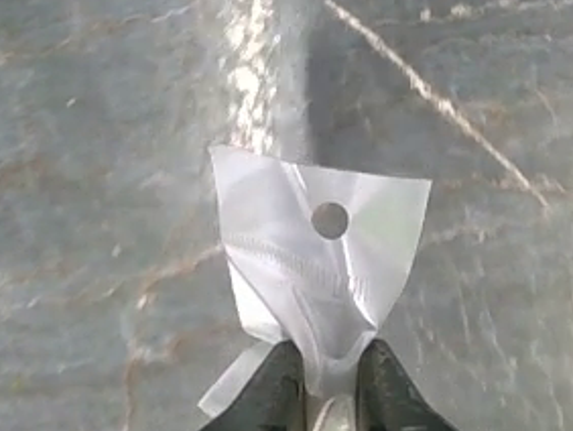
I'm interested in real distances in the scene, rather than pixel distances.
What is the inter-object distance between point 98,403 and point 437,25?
133 mm

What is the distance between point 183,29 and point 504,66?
0.07 metres

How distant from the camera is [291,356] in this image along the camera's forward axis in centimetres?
13.5

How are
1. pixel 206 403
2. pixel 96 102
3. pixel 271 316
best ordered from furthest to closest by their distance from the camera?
1. pixel 206 403
2. pixel 96 102
3. pixel 271 316

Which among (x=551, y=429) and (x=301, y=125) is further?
(x=551, y=429)

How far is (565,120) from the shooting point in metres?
0.17

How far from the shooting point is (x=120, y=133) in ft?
0.61

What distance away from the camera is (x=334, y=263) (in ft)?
0.49

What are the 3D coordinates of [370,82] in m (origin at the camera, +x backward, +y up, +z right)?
(-0.173, 0.029, 0.018)

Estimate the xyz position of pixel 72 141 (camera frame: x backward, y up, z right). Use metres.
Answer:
(-0.189, 0.017, -0.049)

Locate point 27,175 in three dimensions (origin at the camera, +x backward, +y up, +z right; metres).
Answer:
(-0.195, 0.009, -0.061)

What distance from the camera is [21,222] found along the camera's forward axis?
7.86 inches

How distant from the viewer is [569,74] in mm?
166

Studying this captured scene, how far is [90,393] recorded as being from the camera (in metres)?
0.22

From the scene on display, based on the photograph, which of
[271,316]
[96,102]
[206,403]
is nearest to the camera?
[271,316]

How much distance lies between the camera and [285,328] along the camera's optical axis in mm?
159

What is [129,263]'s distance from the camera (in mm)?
200

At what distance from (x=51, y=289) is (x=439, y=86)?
0.359ft

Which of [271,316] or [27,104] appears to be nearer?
[271,316]

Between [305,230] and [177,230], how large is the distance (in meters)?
0.05

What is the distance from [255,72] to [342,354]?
2.58 inches

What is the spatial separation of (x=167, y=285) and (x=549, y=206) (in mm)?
94
